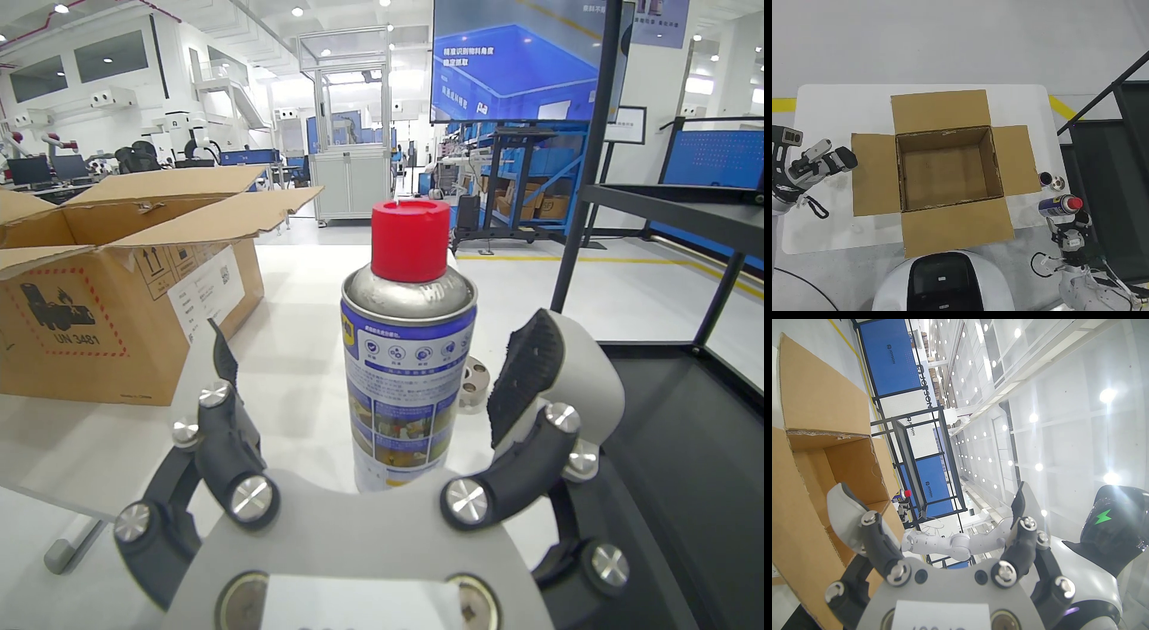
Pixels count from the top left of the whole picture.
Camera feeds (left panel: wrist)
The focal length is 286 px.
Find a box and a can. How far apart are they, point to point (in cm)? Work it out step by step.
Box: pixel (120, 299), depth ≈ 21.5 cm
Can: pixel (409, 350), depth ≈ 11.5 cm
Difference in the image plane ≈ 20.7 cm
Depth difference = 21.5 − 11.5 = 10.0 cm
Straight-line distance = √(difference in the image plane² + depth difference²) = √(20.7² + 10.0²) = 23.0 cm
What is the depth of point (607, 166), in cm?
244.9
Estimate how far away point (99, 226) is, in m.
0.42
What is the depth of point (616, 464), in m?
0.41
